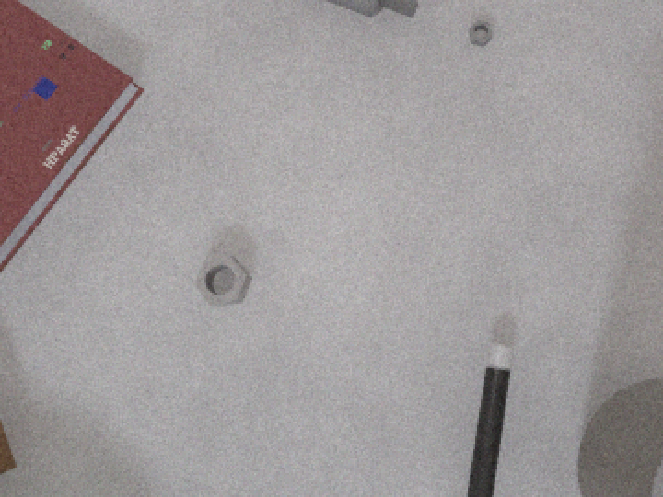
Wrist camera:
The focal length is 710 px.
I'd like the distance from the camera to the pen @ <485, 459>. 27.8cm
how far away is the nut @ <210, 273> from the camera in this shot 31.1cm
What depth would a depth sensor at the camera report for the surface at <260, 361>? 30.9cm
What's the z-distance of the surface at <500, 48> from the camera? 31.5cm
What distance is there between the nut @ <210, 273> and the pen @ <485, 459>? 13.8cm
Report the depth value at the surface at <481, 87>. 31.4cm
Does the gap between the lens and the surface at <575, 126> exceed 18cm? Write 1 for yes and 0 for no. 1
